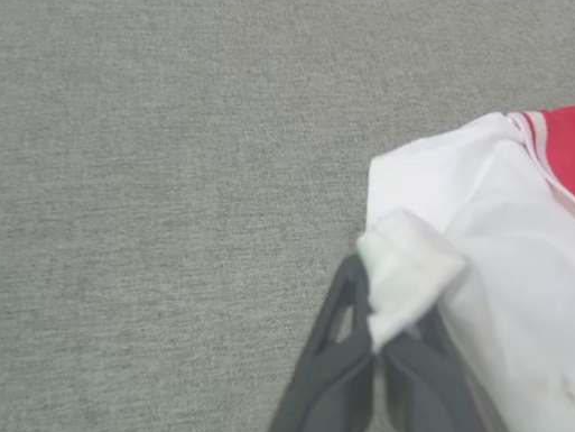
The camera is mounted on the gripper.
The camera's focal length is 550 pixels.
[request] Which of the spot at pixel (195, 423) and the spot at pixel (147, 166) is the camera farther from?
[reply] spot at pixel (147, 166)
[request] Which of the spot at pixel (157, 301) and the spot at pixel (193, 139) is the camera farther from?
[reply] spot at pixel (193, 139)
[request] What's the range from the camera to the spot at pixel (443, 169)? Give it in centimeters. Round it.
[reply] 17
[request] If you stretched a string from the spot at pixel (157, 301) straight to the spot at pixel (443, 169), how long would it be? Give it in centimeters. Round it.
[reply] 10
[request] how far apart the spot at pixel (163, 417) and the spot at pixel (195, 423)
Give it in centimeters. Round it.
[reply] 1
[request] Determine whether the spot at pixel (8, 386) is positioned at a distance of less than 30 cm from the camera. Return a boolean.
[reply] True
